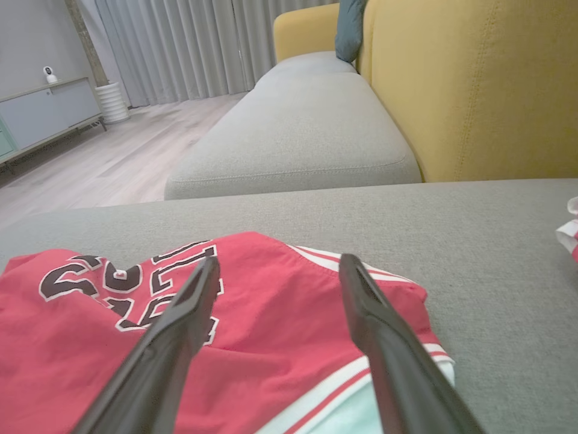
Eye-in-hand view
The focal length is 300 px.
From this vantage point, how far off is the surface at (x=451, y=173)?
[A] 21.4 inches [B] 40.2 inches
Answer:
[A] 21.4 inches
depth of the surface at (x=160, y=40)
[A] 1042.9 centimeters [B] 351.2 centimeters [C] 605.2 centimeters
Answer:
[B] 351.2 centimeters
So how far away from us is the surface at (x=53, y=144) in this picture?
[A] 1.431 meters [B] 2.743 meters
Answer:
[B] 2.743 meters
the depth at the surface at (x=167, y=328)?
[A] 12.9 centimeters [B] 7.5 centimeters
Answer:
[B] 7.5 centimeters
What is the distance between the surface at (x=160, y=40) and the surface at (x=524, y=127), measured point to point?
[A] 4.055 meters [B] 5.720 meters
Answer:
[A] 4.055 meters
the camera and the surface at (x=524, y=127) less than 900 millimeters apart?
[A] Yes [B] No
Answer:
[A] Yes
